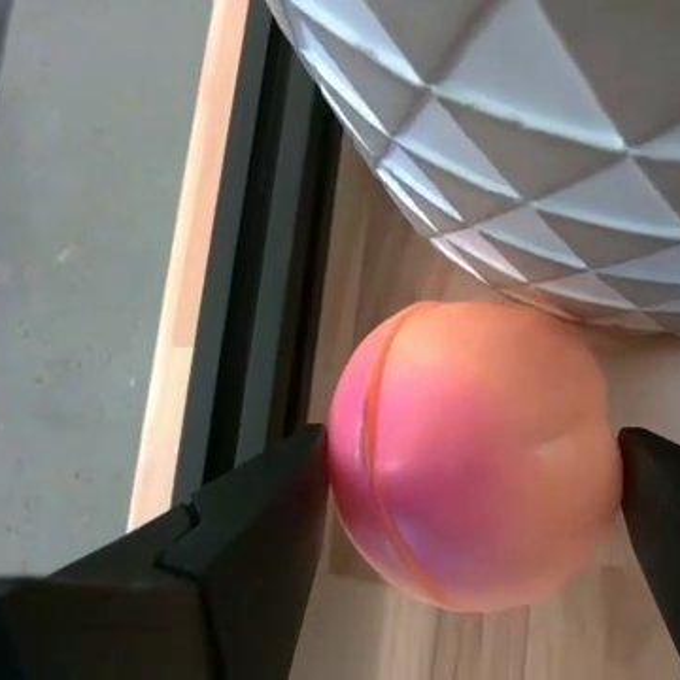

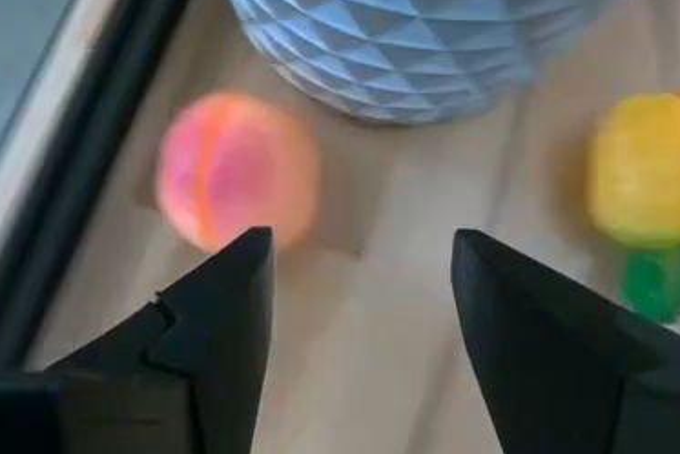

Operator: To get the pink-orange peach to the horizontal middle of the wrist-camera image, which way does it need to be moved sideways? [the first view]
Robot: left
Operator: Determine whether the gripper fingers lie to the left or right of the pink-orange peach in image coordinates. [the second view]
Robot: right
